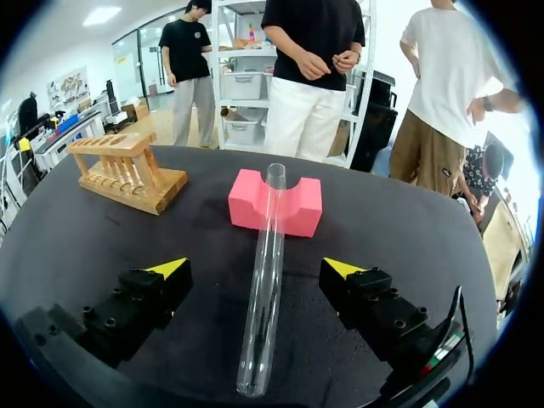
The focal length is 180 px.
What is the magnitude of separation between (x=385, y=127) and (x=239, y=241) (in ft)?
5.42

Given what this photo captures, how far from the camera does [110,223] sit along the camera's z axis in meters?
0.16

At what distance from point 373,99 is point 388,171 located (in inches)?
25.75

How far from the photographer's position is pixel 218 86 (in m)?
1.17

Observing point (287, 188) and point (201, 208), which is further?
point (287, 188)

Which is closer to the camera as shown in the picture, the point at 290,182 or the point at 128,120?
the point at 290,182

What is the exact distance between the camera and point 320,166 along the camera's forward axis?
0.26 meters

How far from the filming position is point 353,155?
4.408 feet

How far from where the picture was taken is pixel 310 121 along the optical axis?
31.03 inches

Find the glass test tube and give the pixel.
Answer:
[268, 229]

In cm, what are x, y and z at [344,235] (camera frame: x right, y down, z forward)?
(8.5, 3.8, 16.7)

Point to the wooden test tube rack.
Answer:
(127, 169)

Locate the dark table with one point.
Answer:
(407, 229)

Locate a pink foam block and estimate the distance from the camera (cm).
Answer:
(298,208), 14.5 cm

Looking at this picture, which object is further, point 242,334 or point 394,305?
point 242,334

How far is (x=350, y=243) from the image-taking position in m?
0.16

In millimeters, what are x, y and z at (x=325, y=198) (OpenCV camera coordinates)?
(78, 0, 207)

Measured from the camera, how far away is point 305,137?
857mm

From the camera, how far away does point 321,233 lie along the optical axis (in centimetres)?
16.9

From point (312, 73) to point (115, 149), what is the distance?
577 millimetres

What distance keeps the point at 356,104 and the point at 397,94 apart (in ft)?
1.91
